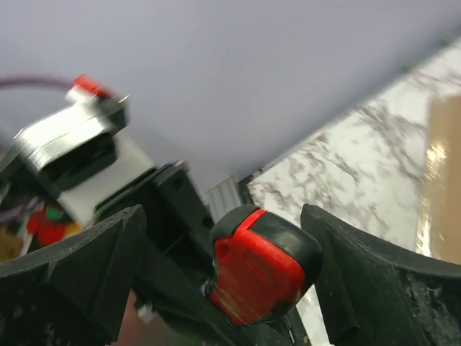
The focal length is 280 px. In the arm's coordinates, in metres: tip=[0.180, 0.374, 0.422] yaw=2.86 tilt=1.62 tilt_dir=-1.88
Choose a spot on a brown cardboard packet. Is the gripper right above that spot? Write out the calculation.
Brown cardboard packet: at (439, 225)
Spot straight below the gripper: below the picture
Offset right in the picture ≈ 0.115 m
Offset up in the picture ≈ 0.074 m
Picture right, in the arm's axes = (cos(yaw), sin(yaw)) = (cos(2.86), sin(2.86)) = (-0.961, 0.278)
Picture up, in the arm's axes = (-sin(yaw), cos(yaw)) = (-0.278, -0.961)
Move = offset right × picture right + offset up × picture up = 0.115 × (-0.961, 0.278) + 0.074 × (-0.278, -0.961) = (-0.131, -0.039) m
New position = tip + move = (0.180, 0.374) + (-0.131, -0.039) = (0.049, 0.335) m
Distance to move = √((-0.131)² + (-0.039)²) = 0.137 m
Lined up (within 0.02 m)? 0.137 ≥ 0.02, so no
